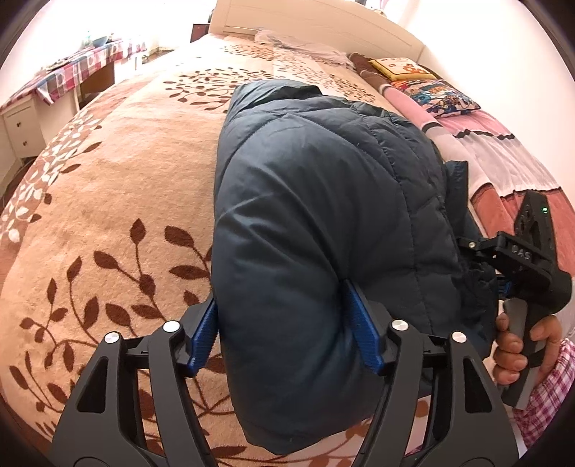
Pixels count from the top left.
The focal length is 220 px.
The distance between the lens and the spot at pixel (271,61) is 676 mm.
The z-distance from the camera to the spot at pixel (378,227) is 123 mm.
Of the dark blue quilted puffer jacket at pixel (323,200) and the spot at pixel (197,189), the camera is farther from the spot at pixel (197,189).
Between the spot at pixel (228,321) and the spot at pixel (97,198), the lens is nearest to the spot at pixel (228,321).
In this image, the depth of the spot at pixel (209,375) is roughly 126 mm.
The spot at pixel (238,214) sits 112 mm from the camera.
As the crow flies, the spot at pixel (271,61) to the dark blue quilted puffer jacket at pixel (323,200) is 865 mm.
